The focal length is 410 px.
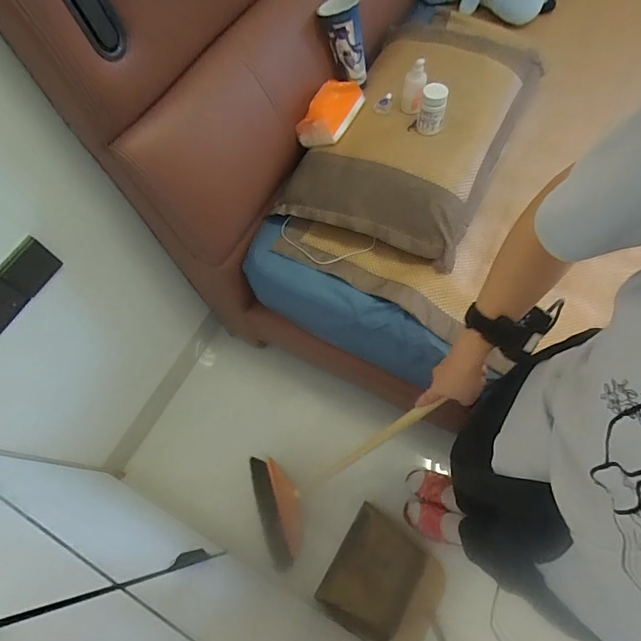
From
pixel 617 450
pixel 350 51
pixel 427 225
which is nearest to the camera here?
pixel 617 450

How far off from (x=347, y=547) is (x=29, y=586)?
825 millimetres

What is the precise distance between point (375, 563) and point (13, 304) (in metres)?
1.074

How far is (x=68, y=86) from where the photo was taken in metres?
0.575

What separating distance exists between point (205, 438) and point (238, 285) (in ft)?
2.135

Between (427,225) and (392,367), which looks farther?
(392,367)

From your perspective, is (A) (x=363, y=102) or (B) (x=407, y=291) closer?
(B) (x=407, y=291)

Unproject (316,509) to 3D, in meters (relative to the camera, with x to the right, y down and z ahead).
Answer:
(-0.018, 0.880, 1.896)

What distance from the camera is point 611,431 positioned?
9.12 inches

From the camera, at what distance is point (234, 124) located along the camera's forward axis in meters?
0.858

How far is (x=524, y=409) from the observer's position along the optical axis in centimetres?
43.9

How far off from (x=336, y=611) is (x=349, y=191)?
1044mm

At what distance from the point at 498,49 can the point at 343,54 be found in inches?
16.79

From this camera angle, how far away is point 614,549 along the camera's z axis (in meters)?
0.247

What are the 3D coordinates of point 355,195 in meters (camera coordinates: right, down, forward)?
(0.073, -0.264, 0.856)

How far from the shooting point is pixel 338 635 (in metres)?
0.885

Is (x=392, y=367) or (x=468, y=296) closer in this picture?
(x=468, y=296)

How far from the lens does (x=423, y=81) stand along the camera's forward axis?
34.56 inches

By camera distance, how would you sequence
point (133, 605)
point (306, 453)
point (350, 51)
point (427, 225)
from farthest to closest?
1. point (306, 453)
2. point (350, 51)
3. point (427, 225)
4. point (133, 605)

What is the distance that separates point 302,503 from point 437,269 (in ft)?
2.186

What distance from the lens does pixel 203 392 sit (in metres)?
1.405

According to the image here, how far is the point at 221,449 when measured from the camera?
55.58 inches

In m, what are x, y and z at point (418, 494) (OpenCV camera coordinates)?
(0.281, 0.497, 1.161)
